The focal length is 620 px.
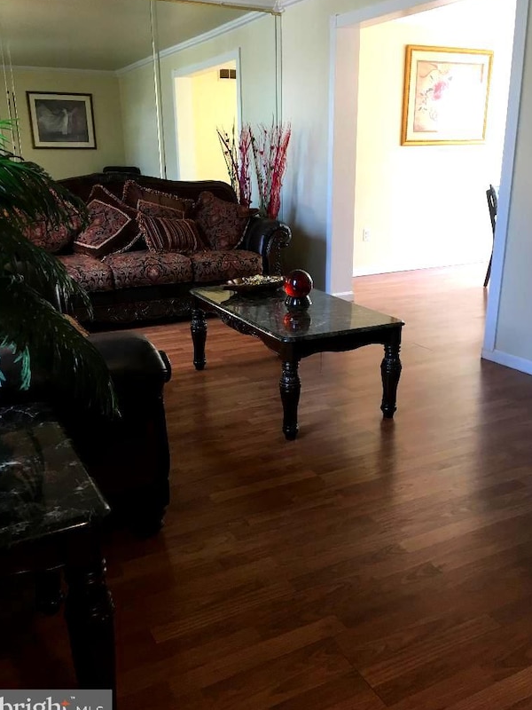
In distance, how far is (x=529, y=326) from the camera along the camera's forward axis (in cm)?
361

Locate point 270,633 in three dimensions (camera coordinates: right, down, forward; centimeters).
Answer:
(1, 75, 168)

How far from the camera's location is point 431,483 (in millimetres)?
2445

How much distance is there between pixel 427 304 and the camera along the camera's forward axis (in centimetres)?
527

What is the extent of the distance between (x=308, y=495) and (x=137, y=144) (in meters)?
4.28

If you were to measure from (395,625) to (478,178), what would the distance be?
6191mm

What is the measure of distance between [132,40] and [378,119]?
243 cm

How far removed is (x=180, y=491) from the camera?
2406mm

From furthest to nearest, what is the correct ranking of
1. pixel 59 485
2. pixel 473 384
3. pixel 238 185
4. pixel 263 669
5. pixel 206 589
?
pixel 238 185
pixel 473 384
pixel 206 589
pixel 263 669
pixel 59 485

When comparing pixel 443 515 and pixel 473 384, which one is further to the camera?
pixel 473 384

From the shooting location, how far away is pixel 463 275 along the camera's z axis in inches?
253

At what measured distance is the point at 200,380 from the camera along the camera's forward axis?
3.58 meters

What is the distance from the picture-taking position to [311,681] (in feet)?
5.01

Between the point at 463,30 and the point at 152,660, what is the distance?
658cm

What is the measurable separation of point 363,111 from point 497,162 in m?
1.85

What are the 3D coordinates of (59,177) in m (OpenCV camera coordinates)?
(-1.79, -1.54, 5.40)

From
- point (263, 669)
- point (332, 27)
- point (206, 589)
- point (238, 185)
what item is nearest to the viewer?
point (263, 669)

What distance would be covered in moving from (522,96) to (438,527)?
8.16 ft

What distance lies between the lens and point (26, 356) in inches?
48.5

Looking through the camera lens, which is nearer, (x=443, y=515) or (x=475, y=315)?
(x=443, y=515)

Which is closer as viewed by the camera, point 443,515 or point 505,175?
point 443,515

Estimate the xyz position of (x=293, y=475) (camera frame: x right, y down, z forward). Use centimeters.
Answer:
(11, 49, 252)

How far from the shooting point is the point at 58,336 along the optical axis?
3.83 feet
